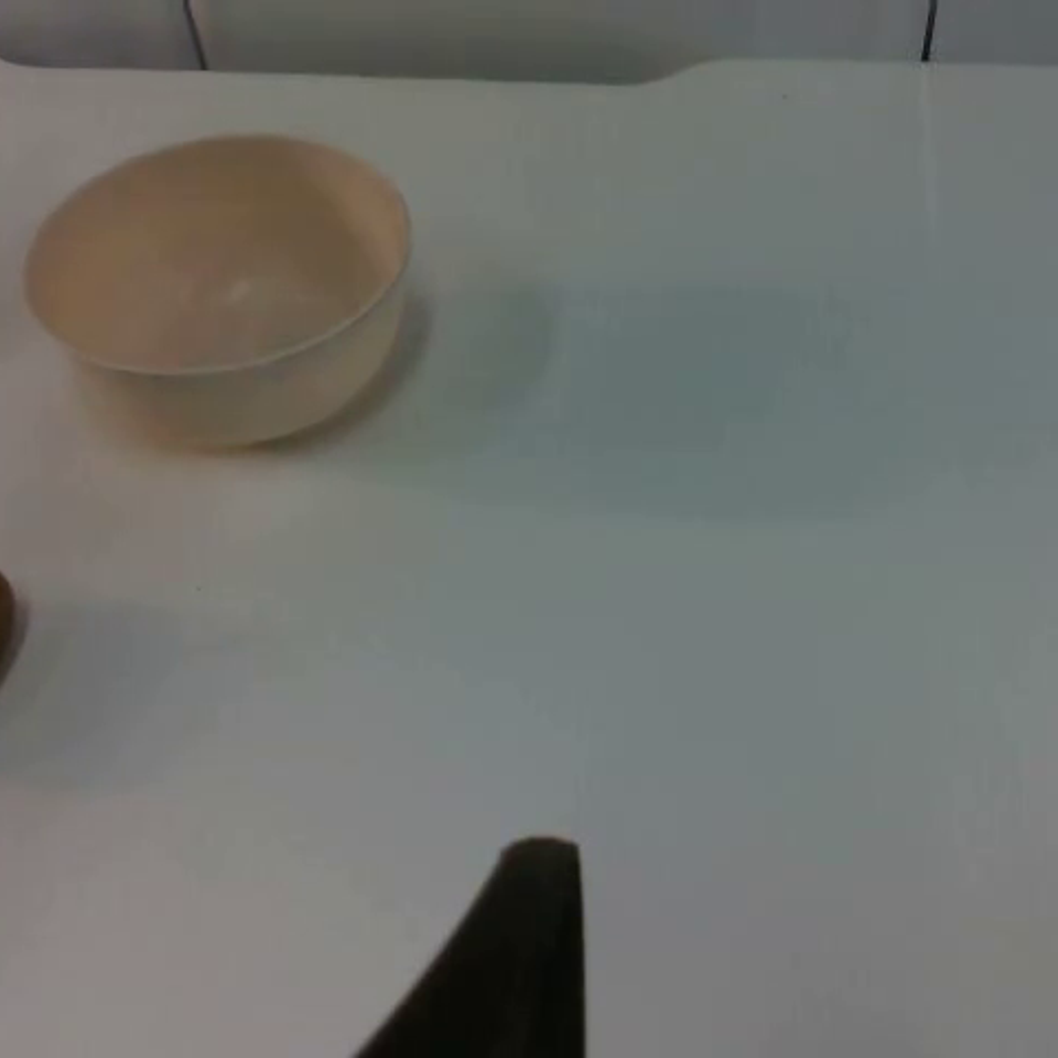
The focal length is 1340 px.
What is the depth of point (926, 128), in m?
0.681
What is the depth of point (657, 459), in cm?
53.5
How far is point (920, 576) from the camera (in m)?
0.492
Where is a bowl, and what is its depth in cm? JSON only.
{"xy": [223, 283], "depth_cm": 58.9}
